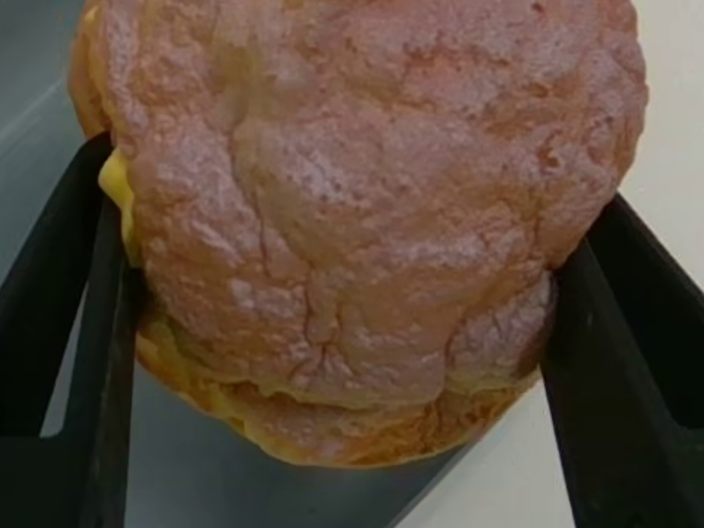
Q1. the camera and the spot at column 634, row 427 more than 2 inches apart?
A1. yes

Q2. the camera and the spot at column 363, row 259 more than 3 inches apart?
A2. yes

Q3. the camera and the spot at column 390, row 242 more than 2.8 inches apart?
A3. yes

